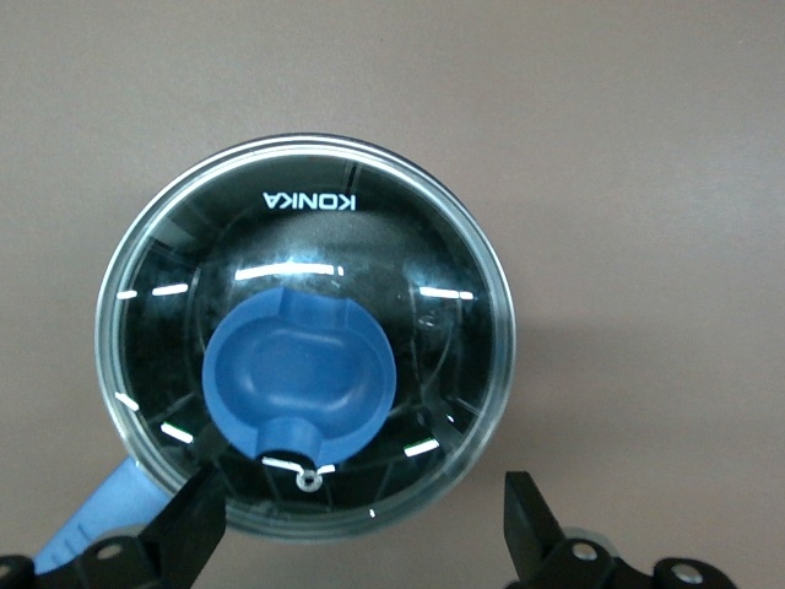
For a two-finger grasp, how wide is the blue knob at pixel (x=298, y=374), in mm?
63 millimetres
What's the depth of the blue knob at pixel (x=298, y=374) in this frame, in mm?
160 millimetres
